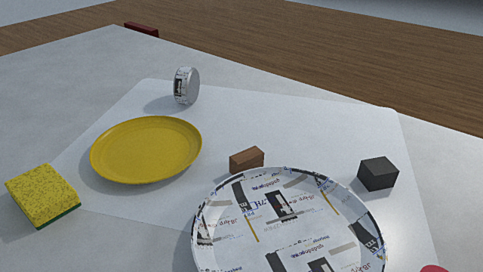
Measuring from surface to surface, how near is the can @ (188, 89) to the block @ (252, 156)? approx. 22 cm
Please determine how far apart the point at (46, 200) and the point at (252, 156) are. approx. 32 cm
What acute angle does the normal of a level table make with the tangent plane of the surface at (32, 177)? approx. 90°
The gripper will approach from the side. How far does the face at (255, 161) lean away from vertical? approx. 1°
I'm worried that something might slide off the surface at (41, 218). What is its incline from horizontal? approx. 90°
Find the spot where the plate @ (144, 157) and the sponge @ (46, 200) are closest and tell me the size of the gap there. approx. 5 cm
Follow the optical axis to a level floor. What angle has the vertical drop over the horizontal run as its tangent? approx. 36°
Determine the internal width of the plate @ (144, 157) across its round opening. approx. 20 cm
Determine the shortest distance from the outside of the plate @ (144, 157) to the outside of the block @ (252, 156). approx. 6 cm
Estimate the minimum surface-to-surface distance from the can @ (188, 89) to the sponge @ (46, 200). approx. 28 cm
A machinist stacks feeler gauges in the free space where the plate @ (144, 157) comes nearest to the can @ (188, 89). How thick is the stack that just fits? approx. 5 cm
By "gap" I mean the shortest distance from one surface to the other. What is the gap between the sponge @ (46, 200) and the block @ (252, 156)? approx. 24 cm
